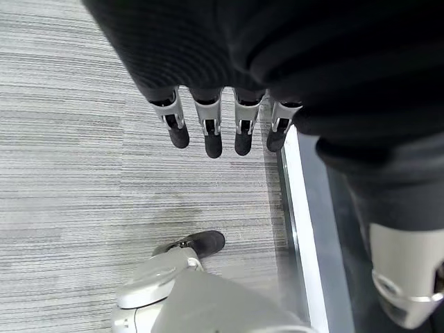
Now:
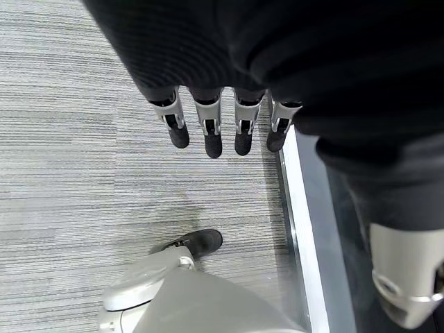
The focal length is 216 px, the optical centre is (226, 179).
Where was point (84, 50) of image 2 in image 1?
[93, 53]
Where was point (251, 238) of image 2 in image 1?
[252, 240]
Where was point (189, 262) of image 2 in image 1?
[196, 263]
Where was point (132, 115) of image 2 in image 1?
[138, 118]
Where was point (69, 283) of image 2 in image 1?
[74, 281]
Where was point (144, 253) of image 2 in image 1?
[148, 253]
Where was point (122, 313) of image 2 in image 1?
[136, 311]
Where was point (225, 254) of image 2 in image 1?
[227, 256]
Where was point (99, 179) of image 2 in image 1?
[106, 180]
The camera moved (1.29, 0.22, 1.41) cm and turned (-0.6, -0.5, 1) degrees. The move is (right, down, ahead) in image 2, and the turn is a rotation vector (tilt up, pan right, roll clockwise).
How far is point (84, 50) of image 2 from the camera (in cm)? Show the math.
In image 1: (93, 53)
Lens distortion: small
Corrected for the turn = (93, 53) rotated by (0.6, 0.5, -1) degrees = (93, 53)
Disparity in x = 93 - 84 = 9 px, too small to triangulate
Estimated depth ~ 56.5 cm
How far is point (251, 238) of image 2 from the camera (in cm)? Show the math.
In image 1: (252, 240)
Lens distortion: small
Corrected for the turn = (252, 240) rotated by (0.6, 0.5, -1) degrees = (255, 237)
Disparity in x = 255 - 251 = 4 px, too small to triangulate
Estimated depth ~ 53.6 cm
